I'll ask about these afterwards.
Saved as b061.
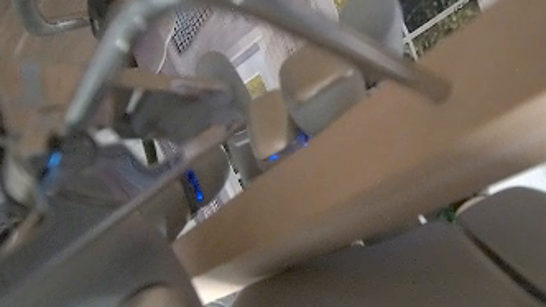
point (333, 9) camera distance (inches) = 17.7
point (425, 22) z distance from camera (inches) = 14.2
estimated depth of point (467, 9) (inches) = 12.7
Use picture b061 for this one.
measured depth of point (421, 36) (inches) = 14.4
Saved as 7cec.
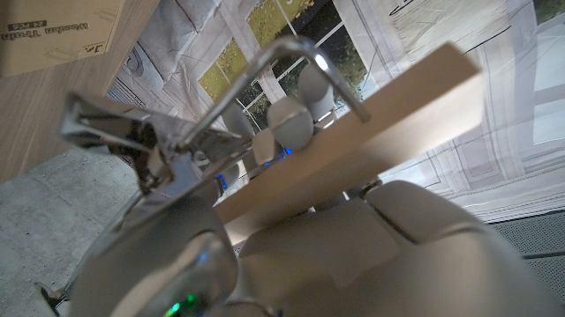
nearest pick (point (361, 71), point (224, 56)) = point (361, 71)
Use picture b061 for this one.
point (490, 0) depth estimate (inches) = 12.0
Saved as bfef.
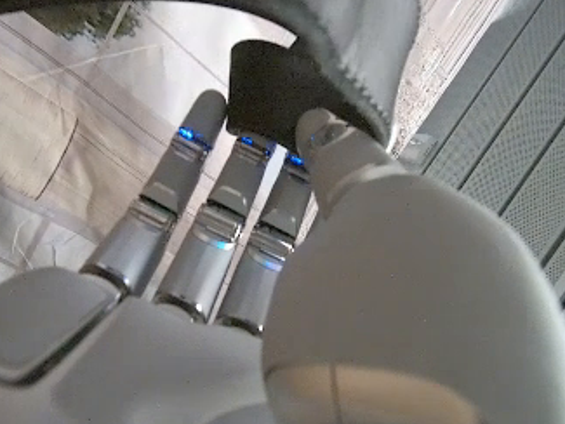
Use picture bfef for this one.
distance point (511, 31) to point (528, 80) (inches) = 12.3
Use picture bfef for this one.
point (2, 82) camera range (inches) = 16.3
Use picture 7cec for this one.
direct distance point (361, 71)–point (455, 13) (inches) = 5.2
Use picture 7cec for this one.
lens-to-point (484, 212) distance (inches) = 19.4
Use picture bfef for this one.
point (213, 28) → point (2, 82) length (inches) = 9.6
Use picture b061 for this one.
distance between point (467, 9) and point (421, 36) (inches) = 2.0
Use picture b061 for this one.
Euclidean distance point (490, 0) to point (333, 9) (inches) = 7.4
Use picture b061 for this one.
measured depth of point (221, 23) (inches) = 24.4
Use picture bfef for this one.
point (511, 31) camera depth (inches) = 68.4
